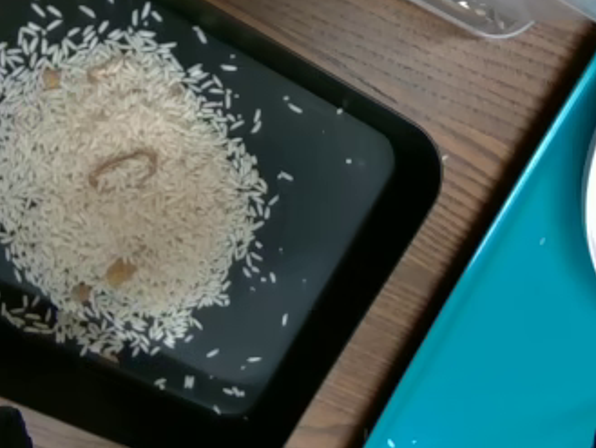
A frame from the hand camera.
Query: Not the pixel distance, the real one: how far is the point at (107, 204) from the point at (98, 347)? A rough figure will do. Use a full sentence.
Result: The vector from the point at (107, 204) to the point at (98, 347) has a length of 8 centimetres.
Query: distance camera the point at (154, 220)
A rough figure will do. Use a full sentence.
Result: In this image, the depth of the point at (154, 220) is roughly 27 centimetres.
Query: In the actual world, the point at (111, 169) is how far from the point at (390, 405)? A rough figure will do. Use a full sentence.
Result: The distance separating the point at (111, 169) and the point at (390, 405) is roughly 18 centimetres.
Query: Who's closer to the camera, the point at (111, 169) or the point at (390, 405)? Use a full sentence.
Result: Between the point at (390, 405) and the point at (111, 169), the nearer to the camera turns out to be the point at (111, 169).
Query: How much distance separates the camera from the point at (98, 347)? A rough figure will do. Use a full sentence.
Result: The distance between the lens and the point at (98, 347) is 29 centimetres.
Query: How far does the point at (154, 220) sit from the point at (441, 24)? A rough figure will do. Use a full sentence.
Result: Between the point at (441, 24) and the point at (154, 220), the distance is 16 centimetres.
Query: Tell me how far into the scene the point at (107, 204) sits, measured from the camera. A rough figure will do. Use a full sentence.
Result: Along the camera's viewing axis, the point at (107, 204) is 26 centimetres out.
